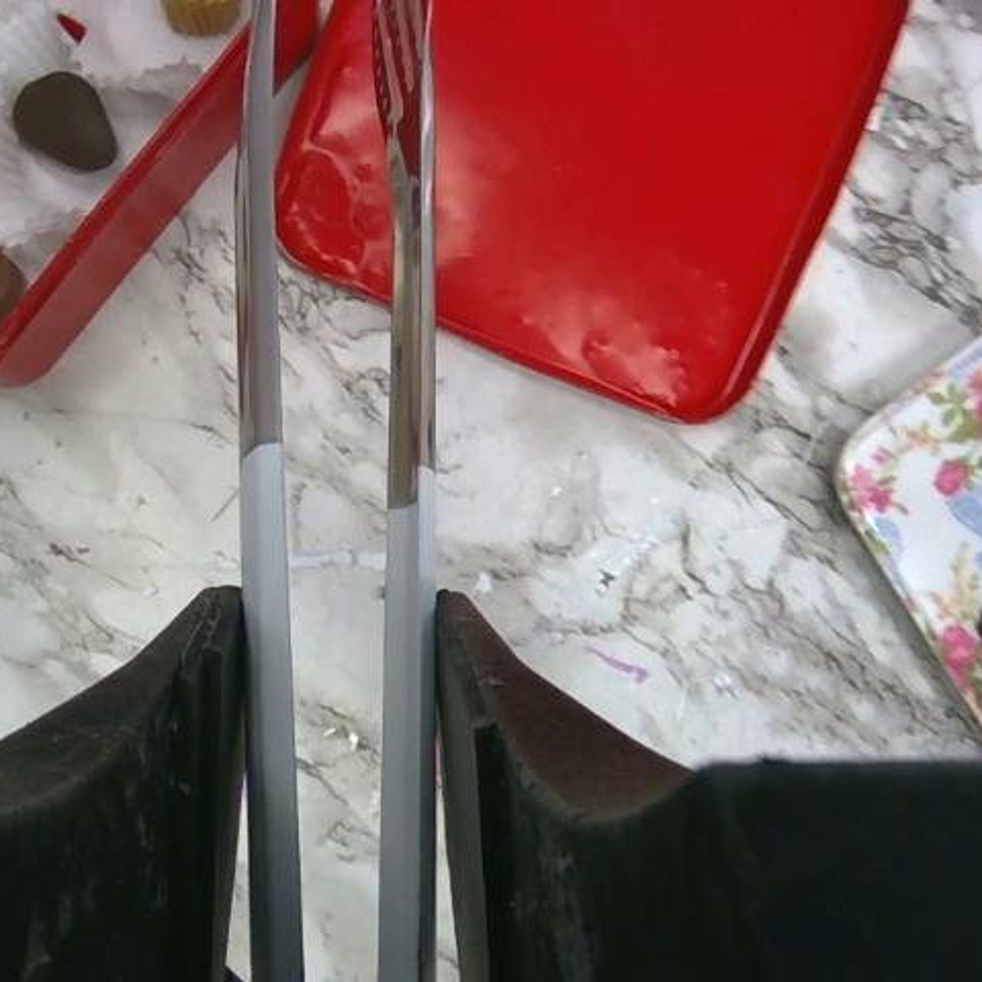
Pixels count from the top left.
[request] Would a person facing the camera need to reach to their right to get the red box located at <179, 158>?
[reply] yes
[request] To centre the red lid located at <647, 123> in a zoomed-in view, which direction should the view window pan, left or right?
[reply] right
